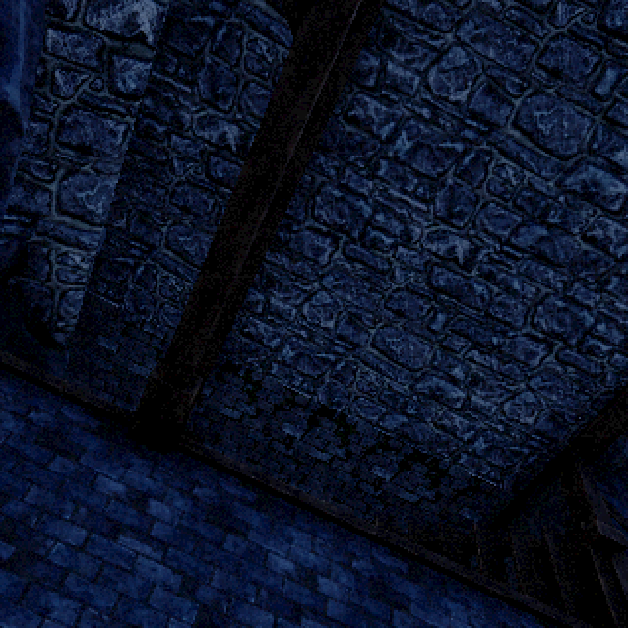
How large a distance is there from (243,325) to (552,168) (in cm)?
406

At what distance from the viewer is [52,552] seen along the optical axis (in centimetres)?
397

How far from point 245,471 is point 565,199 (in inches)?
187

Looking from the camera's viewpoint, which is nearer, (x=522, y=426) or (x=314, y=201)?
(x=314, y=201)

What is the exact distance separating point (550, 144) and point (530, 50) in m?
0.96

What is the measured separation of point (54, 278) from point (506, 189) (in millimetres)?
5169

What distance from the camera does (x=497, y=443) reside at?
354 inches

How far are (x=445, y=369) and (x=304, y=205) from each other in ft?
9.35

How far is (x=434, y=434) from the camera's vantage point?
355 inches

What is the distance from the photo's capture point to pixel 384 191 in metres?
7.70

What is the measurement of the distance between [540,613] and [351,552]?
6.22ft

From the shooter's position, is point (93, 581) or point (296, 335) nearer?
point (93, 581)

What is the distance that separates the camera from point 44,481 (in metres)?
4.43

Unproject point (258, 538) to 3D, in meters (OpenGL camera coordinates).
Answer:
(-0.46, -1.86, -4.96)

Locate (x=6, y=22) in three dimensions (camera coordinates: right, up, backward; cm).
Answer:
(-148, 137, -306)

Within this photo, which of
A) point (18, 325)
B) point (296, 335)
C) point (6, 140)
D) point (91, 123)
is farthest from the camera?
point (296, 335)

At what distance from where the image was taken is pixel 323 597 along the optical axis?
4767 mm

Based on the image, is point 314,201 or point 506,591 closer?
point 506,591

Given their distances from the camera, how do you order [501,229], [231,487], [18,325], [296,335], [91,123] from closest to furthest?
[231,487], [91,123], [18,325], [501,229], [296,335]

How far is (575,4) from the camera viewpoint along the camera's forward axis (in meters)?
6.83

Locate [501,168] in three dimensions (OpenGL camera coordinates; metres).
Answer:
(1.99, 1.52, -7.49)

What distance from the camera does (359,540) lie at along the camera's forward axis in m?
5.51

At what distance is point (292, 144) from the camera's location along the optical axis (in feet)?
13.4
